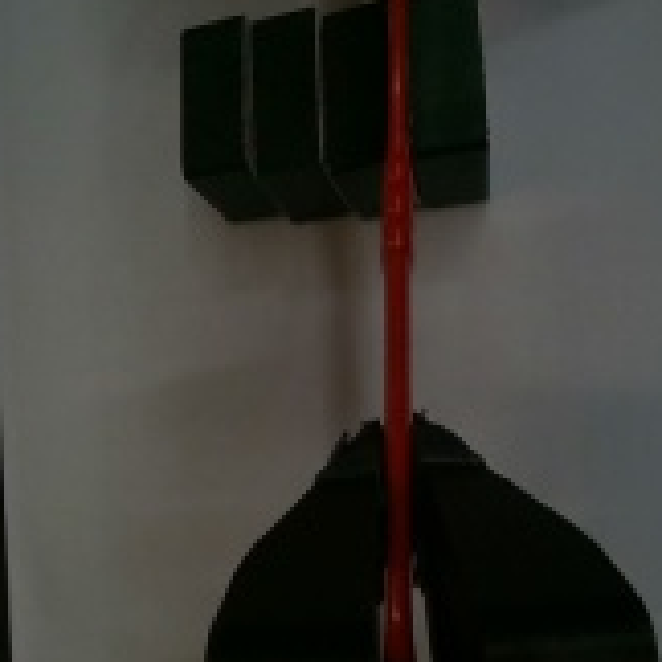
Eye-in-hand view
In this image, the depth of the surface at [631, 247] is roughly 20.8 cm.
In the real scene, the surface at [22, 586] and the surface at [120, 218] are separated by 11.1 cm, point to point.
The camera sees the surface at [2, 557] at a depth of 24.4 cm.
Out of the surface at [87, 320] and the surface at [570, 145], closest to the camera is the surface at [570, 145].
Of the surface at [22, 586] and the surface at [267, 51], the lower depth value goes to the surface at [267, 51].
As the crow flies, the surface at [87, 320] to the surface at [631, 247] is 19.8 cm.
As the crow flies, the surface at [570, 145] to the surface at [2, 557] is 23.6 cm.
